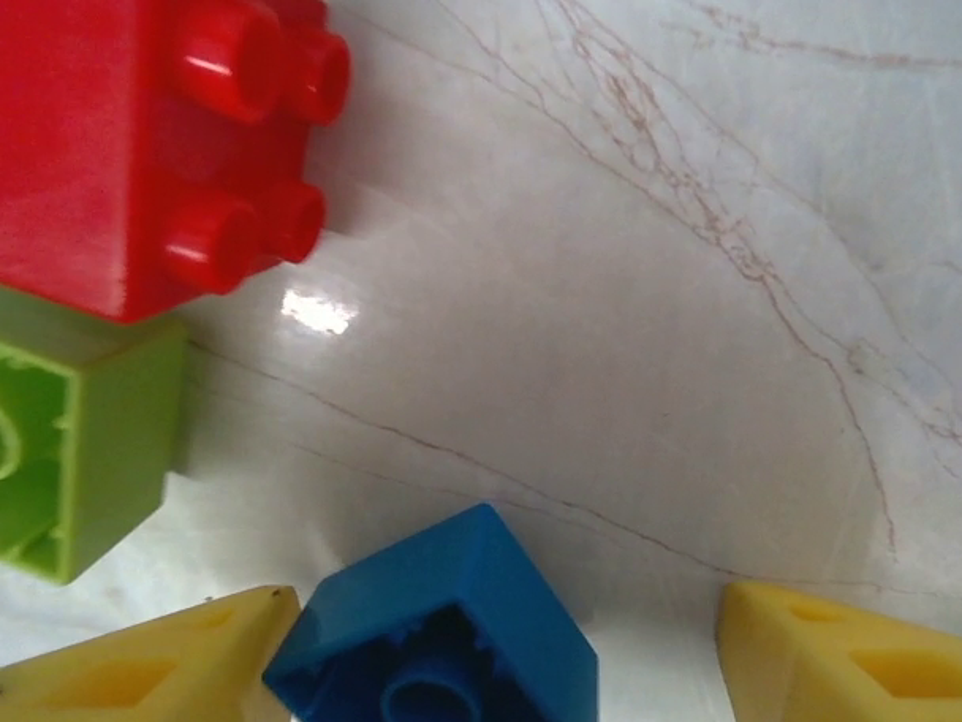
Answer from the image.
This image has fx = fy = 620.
Of the two ends of the x-interval covering the tipped blue brick near column 445, row 649 and the red brick near column 151, row 143, which, left or right, is set by the tipped blue brick near column 445, row 649?
Answer:
right
Suppose a bug flipped the camera feed horizontally. Would the red brick near column 151, row 143 then show up to the right or left of the tipped blue brick near column 445, row 649?
Answer:
right
